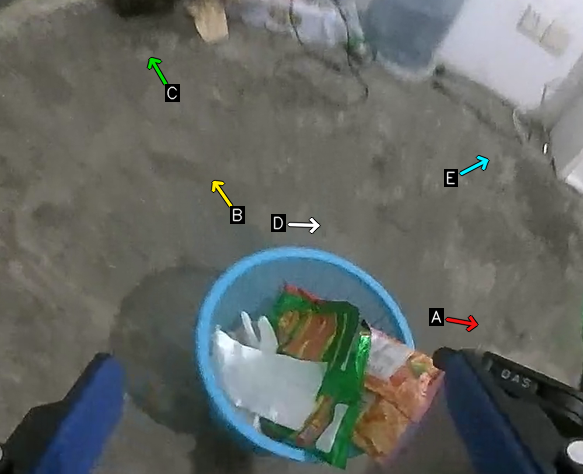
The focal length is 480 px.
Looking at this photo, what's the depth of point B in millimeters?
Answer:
Roughly 879 mm.
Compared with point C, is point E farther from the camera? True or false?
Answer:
True.
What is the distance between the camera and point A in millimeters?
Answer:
Roughly 884 mm.
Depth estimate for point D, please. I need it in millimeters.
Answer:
Roughly 899 mm.
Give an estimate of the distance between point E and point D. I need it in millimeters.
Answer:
Roughly 607 mm.
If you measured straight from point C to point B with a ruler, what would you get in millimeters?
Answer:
Roughly 392 mm.
